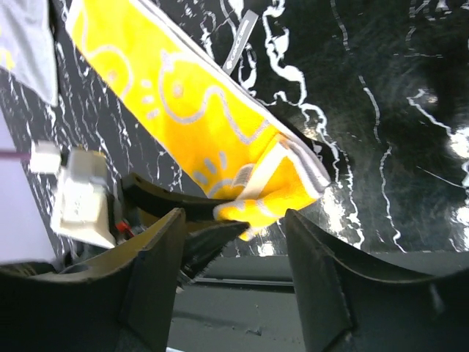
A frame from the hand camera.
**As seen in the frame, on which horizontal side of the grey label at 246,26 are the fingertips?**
left

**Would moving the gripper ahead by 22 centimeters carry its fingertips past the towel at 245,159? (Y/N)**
Y

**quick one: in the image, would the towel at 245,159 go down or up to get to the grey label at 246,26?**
up

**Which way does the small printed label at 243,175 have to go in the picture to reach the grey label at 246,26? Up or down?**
up

